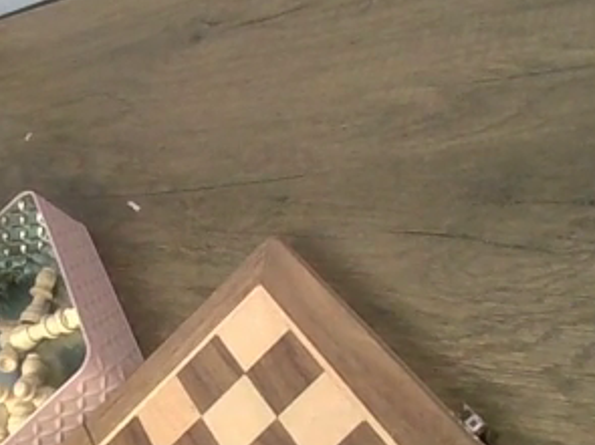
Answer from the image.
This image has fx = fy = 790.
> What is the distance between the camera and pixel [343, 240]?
About 41.6 centimetres.
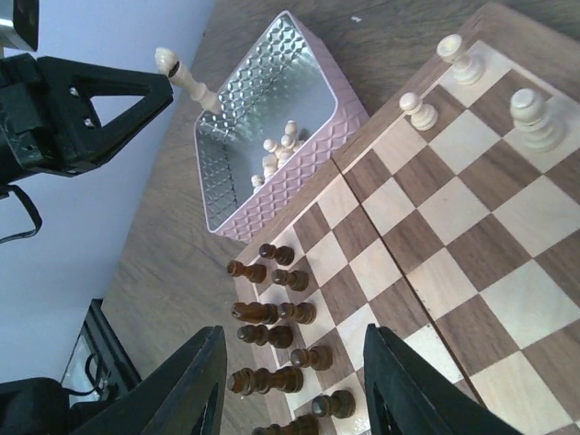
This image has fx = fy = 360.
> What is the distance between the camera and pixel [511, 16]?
About 21.1 centimetres.
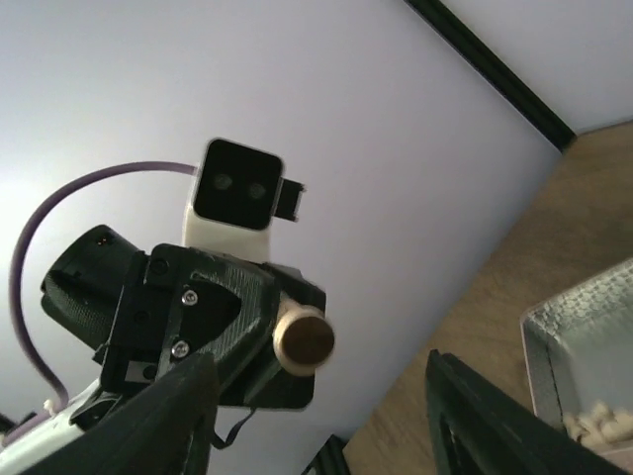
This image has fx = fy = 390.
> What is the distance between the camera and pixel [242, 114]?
About 66.5 centimetres.
